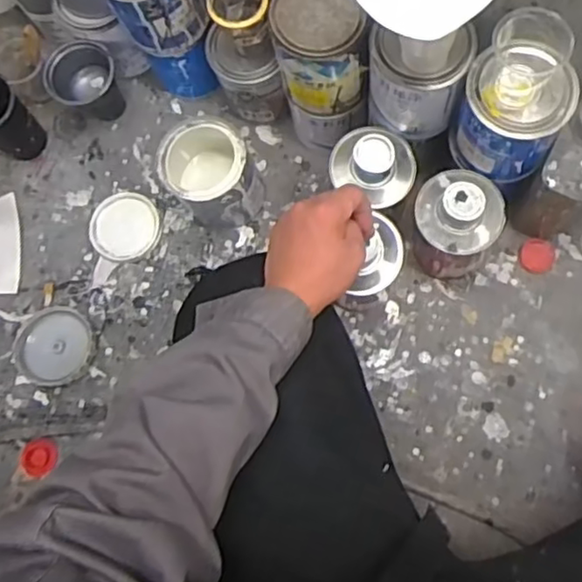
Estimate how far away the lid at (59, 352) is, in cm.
85.3
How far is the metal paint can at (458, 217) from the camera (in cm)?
79.1
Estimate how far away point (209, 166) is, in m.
0.797
